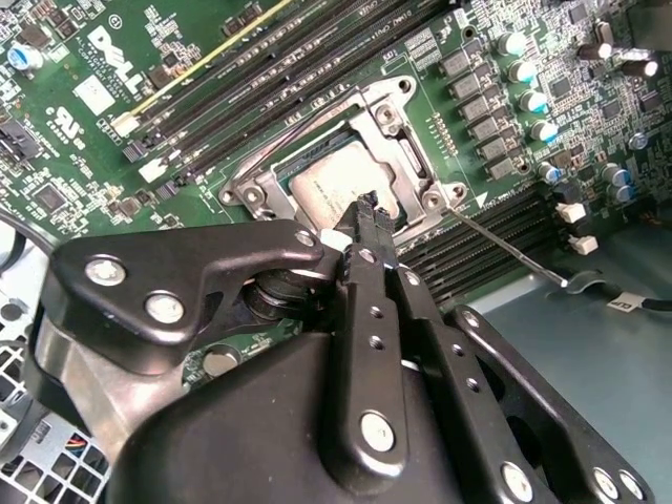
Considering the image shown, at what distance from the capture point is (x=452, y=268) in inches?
8.54

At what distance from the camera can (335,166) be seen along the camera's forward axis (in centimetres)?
18.5

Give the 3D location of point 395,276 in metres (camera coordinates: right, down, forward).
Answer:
(0.018, 0.008, 0.126)

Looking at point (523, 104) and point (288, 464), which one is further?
point (523, 104)

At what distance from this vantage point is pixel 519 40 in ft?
0.53

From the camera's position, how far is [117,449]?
0.06 metres

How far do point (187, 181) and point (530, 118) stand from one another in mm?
154

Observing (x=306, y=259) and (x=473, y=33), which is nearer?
(x=306, y=259)

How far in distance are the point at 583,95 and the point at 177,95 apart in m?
0.17

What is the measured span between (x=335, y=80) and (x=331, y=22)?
22mm

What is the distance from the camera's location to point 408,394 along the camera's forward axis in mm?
85

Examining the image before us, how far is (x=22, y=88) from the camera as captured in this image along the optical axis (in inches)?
6.86

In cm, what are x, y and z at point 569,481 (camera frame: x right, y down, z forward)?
(4.7, 4.6, 8.2)

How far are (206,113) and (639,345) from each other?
203 mm

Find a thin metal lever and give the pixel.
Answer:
(504,247)

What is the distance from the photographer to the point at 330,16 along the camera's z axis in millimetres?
163

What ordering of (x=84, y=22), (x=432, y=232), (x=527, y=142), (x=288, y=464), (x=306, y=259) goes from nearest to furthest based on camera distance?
(x=288, y=464)
(x=306, y=259)
(x=84, y=22)
(x=527, y=142)
(x=432, y=232)

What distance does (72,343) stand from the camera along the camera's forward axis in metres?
0.07

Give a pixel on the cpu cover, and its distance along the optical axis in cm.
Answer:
(404, 126), 18.1 cm
